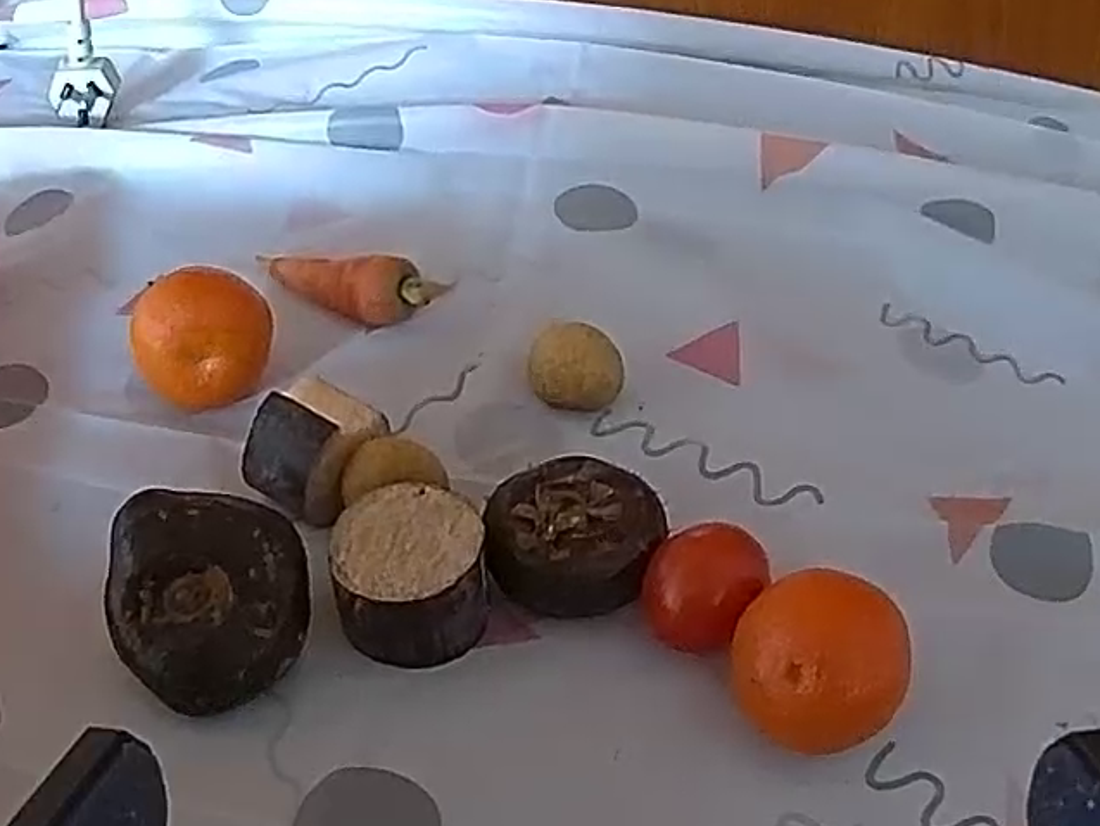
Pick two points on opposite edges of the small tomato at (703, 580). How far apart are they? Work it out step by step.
Actual size ≈ 3.1 cm
Edge pixels: (664, 643), (738, 528)
Size in pixels = √((738 - 664)² + (643 - 528)²) = 137 px
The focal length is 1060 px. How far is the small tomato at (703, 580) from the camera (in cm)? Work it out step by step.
Depth = focal length × actual size / size in pixels = 1060 × 3.1 / 137 = 24.0 cm
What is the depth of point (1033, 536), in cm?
27.5
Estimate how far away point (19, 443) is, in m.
0.273
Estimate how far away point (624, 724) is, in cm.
22.5
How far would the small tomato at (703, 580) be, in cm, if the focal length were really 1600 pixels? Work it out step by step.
Depth = focal length × actual size / size in pixels = 1600 × 3.1 / 137 = 36.2 cm
